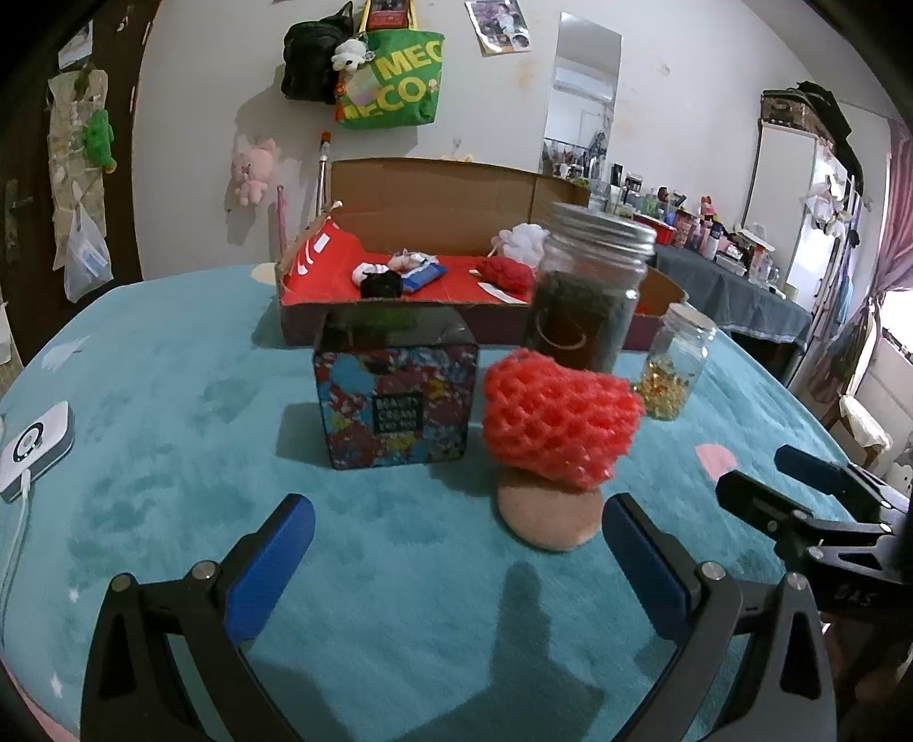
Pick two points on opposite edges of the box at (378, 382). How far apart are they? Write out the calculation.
Real size ≈ 6.7 cm
Edge pixels: (317, 388), (475, 375)
Size in the image = √((475 - 317)² + (388 - 375)²) = 159 px
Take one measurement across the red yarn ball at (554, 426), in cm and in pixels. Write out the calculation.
Real size ≈ 4.8 cm
Edge pixels: (540, 474), (572, 369)
Size in the image = √((572 - 540)² + (474 - 369)²) = 110 px
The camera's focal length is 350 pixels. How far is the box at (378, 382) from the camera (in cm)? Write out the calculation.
Distance = focal length × real size / size in the image = 350 × 6.7 / 159 = 14.7 cm
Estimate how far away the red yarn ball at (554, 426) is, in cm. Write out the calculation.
Distance = focal length × real size / size in the image = 350 × 4.8 / 110 = 15.3 cm
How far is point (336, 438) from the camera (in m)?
0.153
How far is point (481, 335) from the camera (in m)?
0.272
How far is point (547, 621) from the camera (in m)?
0.114
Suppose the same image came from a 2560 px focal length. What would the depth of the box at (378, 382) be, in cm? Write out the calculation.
Distance = focal length × real size / size in the image = 2560 × 6.7 / 159 = 107.9 cm
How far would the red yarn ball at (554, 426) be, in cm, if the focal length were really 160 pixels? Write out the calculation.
Distance = focal length × real size / size in the image = 160 × 4.8 / 110 = 7.0 cm
